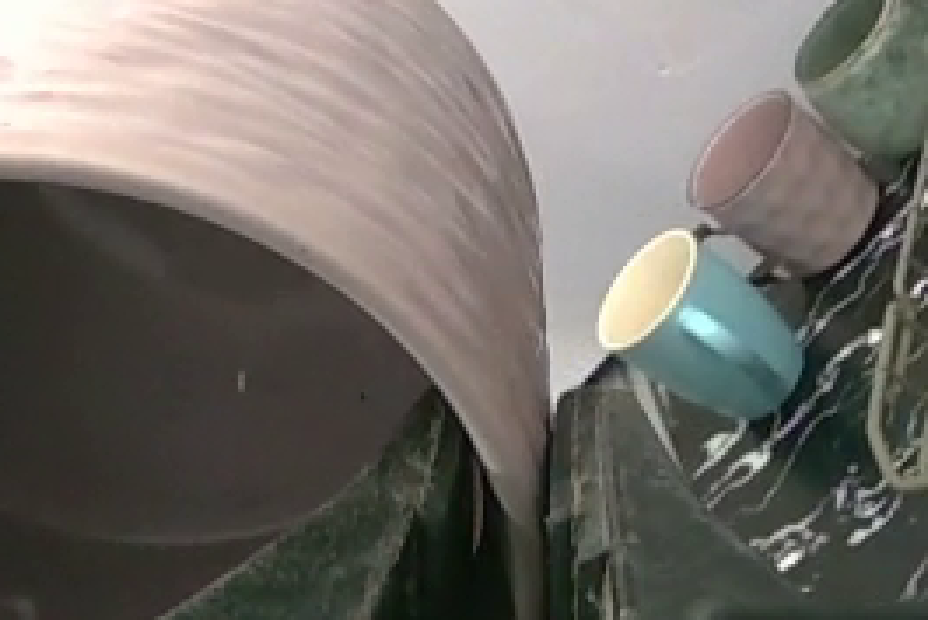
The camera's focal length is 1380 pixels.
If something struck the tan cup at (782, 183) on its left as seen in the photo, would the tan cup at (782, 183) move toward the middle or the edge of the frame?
The edge

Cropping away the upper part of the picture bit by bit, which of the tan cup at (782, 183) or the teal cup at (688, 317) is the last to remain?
The teal cup

